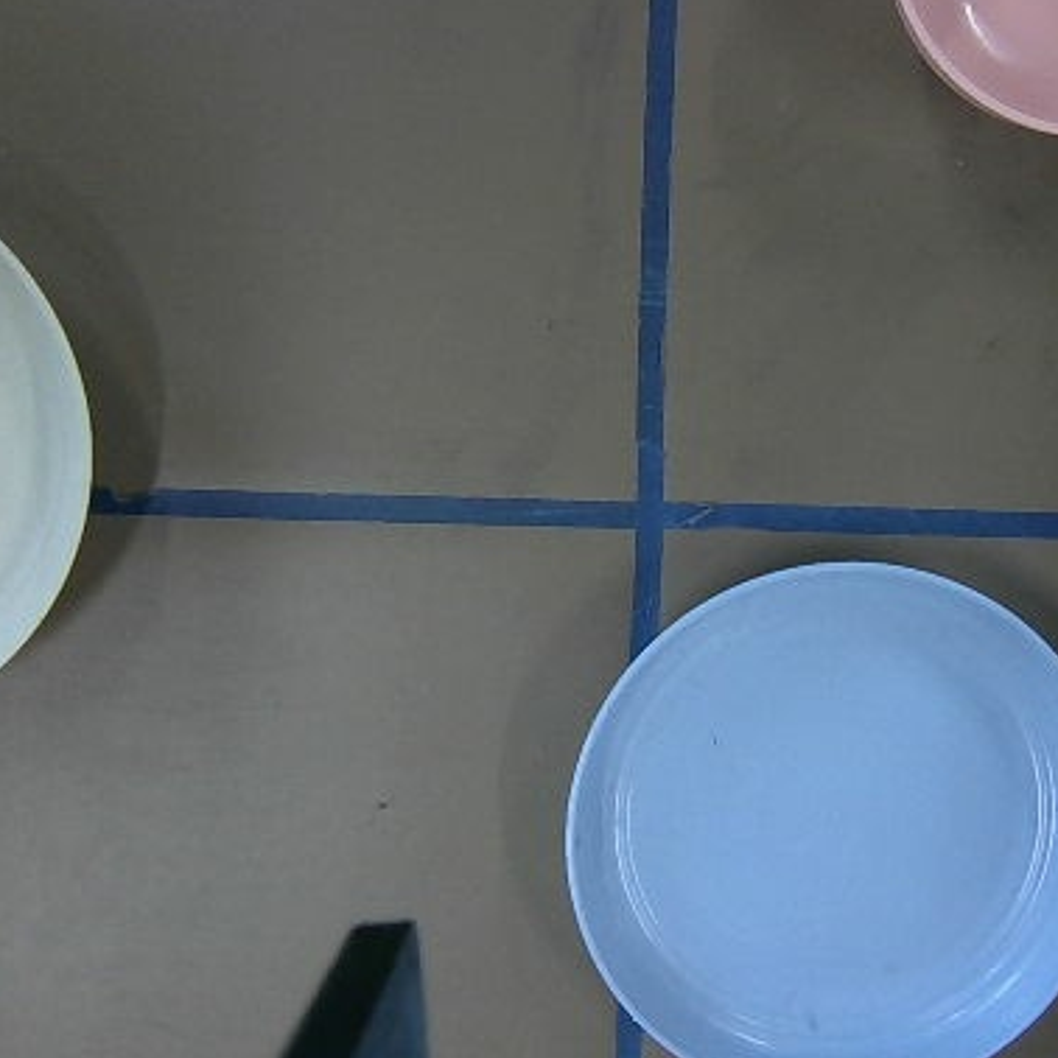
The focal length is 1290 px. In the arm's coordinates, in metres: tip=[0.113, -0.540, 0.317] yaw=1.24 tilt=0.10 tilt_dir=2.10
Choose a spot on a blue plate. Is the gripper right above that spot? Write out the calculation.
Blue plate: at (841, 827)
Where the gripper would land: (698, 620)
Offset right in the image ≈ 0.054 m
Offset up in the image ≈ -0.083 m
Image right, in the arm's axes = (cos(yaw), sin(yaw)) = (cos(1.24), sin(1.24)) = (0.325, 0.946)
Image up, in the arm's axes = (-sin(yaw), cos(yaw)) = (-0.946, 0.325)
Move = offset right * image right + offset up * image up = 0.054 * (0.325, 0.946) + (-0.083) * (-0.946, 0.325) = (0.096, 0.024) m
Target = tip + move = (0.113, -0.540) + (0.096, 0.024) = (0.209, -0.516) m
Length of the move = sqrt(0.096^2 + 0.024^2) = 0.099 m
Lined up (within 0.02 m)? 0.099 >= 0.02, so no
